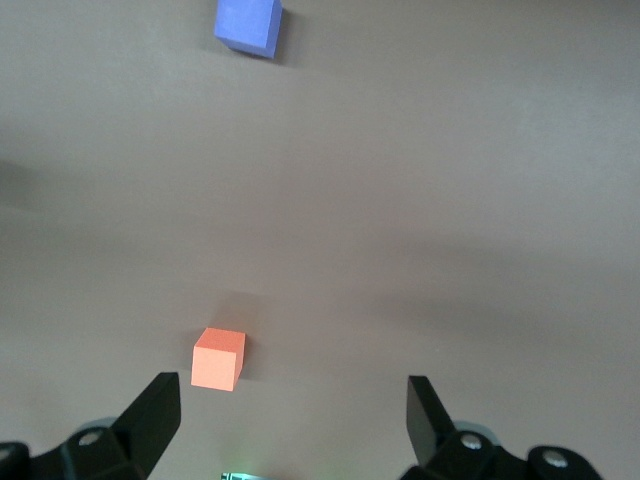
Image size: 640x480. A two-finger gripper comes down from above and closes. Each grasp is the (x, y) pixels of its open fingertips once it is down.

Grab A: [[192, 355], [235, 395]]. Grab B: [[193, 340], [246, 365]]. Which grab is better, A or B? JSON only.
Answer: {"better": "B", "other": "slips"}

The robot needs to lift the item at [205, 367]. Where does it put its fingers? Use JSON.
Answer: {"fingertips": [[194, 339], [239, 378]]}

